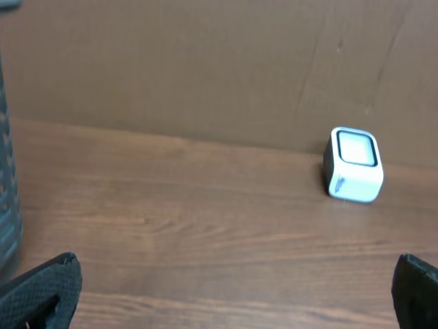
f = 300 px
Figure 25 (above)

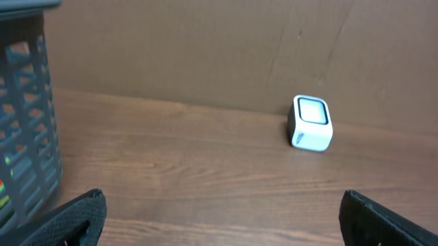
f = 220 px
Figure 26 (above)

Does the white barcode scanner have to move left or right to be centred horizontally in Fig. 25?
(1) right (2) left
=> (2) left
